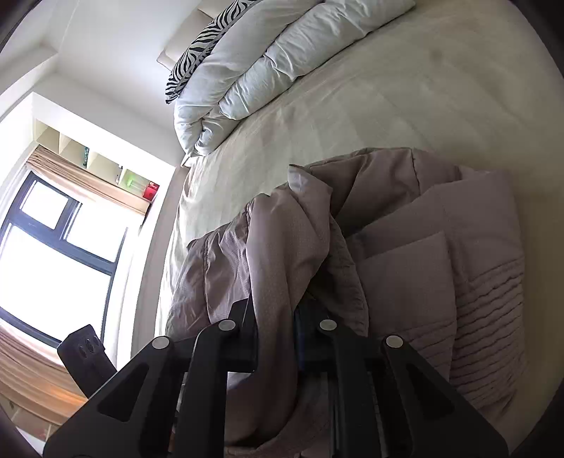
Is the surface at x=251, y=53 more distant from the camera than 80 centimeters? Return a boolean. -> False
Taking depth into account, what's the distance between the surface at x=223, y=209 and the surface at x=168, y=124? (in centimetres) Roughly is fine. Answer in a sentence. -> My estimate is 197 centimeters.
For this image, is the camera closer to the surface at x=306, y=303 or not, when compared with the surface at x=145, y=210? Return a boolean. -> True
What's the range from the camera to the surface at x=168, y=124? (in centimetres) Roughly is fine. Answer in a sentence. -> The depth is 186 centimeters.
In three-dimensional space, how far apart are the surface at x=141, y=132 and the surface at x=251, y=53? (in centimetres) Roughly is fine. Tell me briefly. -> About 180 centimeters apart.
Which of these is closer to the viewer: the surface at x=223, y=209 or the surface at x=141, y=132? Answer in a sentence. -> It looks like the surface at x=223, y=209 is nearer.
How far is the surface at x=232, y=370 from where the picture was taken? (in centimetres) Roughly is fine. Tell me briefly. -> 6 centimeters from the camera.
